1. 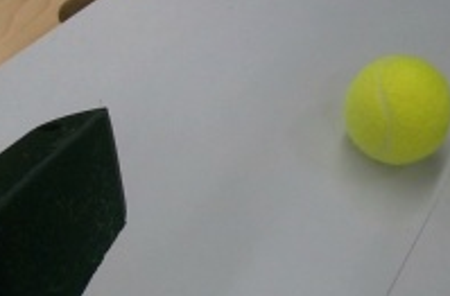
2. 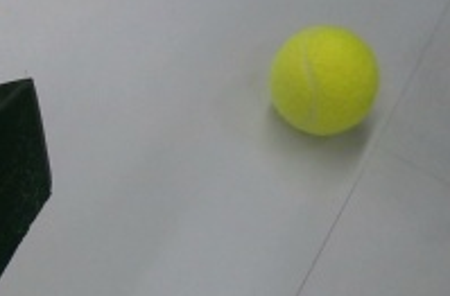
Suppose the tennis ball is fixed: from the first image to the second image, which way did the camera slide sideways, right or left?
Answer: Right.
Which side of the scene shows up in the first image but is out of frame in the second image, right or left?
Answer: Left.
